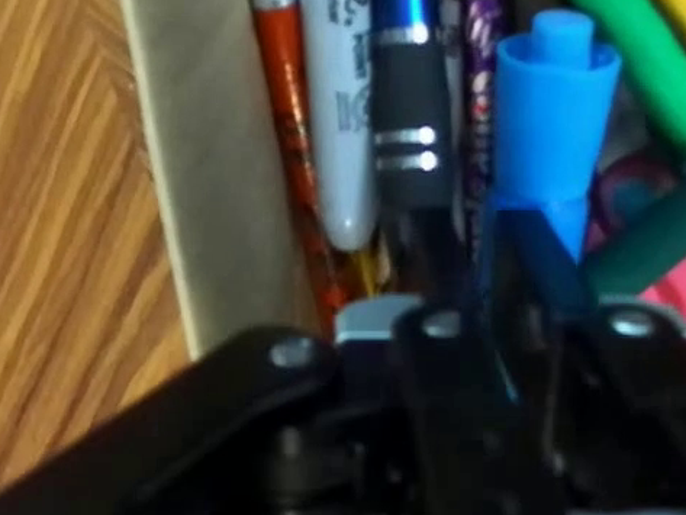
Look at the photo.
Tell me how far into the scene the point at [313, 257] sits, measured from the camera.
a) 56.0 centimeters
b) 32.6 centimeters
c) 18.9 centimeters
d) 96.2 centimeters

c

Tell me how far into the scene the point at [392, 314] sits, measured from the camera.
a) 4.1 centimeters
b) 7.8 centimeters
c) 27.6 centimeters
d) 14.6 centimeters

d

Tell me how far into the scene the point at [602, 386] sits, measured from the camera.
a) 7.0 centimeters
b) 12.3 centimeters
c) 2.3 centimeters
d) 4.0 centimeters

b

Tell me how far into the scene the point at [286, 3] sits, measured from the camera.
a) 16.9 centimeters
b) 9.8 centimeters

a

